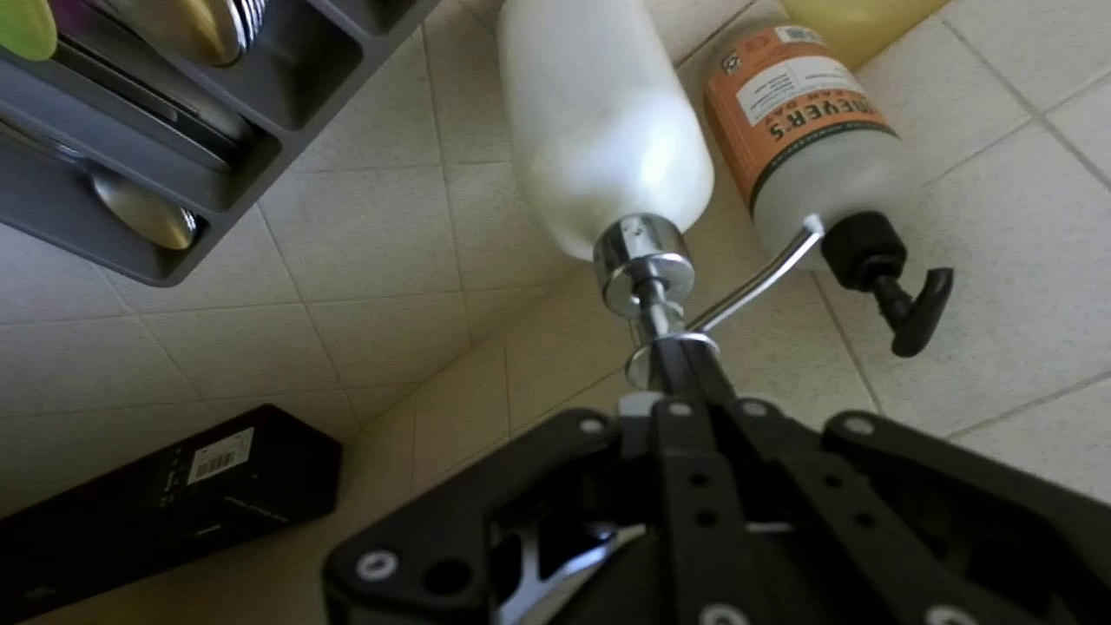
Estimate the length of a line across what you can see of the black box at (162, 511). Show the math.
Real span ≈ 10.2 cm
Edges: (143, 457), (181, 565)
Span in pixels = √((181 − 143)² + (565 − 457)²) = 114 px
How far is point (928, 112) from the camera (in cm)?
30.3
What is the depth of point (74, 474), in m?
0.560
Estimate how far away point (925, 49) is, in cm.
31.8
